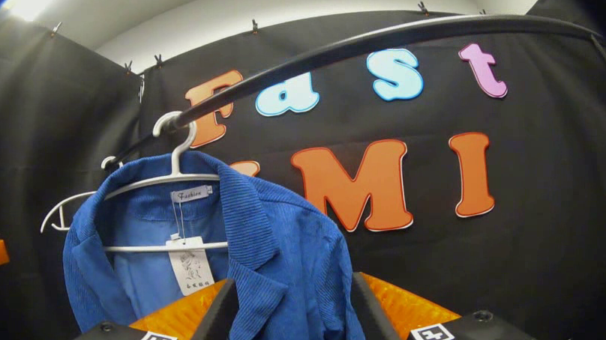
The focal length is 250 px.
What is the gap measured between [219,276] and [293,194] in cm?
16.4

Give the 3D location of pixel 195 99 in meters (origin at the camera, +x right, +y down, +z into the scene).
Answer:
(-0.450, -0.342, 0.906)

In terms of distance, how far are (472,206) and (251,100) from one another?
0.914m

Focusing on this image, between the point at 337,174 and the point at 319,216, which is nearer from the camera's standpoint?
the point at 319,216

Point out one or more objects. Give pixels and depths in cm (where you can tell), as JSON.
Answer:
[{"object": "empty white hanger", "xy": [64, 212]}, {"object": "black rail", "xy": [374, 43], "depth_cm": 14.4}, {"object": "blue corduroy jacket", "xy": [285, 275], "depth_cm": 26.0}]

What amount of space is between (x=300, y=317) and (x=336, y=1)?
2.297m

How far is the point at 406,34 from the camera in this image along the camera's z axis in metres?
0.131

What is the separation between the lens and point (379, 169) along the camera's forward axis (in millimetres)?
736

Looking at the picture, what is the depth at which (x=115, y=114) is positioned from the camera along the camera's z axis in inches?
32.89

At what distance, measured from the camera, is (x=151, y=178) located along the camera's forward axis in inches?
10.42

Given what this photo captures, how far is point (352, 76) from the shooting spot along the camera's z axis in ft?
2.731

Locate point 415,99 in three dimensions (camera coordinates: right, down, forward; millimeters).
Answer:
(404, -285, 763)

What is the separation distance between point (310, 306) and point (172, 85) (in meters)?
1.138

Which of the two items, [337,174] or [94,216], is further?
[337,174]

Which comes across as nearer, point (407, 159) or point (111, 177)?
point (111, 177)

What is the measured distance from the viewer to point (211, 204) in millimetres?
291

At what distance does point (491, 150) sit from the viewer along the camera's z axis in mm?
664

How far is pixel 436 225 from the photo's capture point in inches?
26.31
